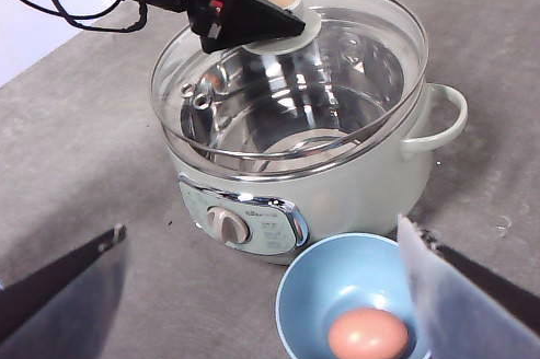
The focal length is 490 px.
Q: Say the depth of the plate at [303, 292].
[1] 400 mm
[2] 691 mm
A: [1]
Q: Say the depth of the egg.
[1] 206 mm
[2] 359 mm
A: [2]
Q: What's the gripper-frame vertical offset between the gripper's line and the egg?
[1] 189 mm up
[2] 189 mm down
A: [2]
Q: lateral offset of the egg from the end effector's fingertips.
[1] 74 mm to the right
[2] 74 mm to the left
A: [1]
Q: For the hand to aim right at the plate, up or down according to its camera?
[1] down
[2] up
A: [1]
Q: Horizontal alignment with the plate requires moving which way, left or right?
[1] left
[2] right
A: [2]
